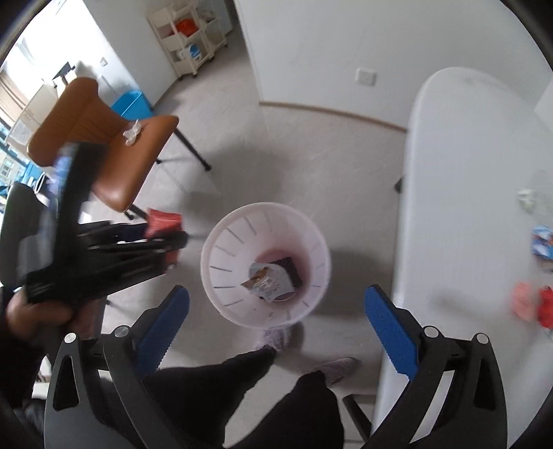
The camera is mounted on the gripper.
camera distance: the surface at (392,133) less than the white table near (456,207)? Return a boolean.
false
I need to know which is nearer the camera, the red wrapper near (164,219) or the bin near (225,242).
the red wrapper
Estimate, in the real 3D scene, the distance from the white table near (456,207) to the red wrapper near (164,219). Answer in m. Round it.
0.31 m
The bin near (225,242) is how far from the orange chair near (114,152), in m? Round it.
0.74 m
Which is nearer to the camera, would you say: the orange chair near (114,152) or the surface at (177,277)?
the orange chair near (114,152)
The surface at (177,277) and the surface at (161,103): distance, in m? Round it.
1.56 m
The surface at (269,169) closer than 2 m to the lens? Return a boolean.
true
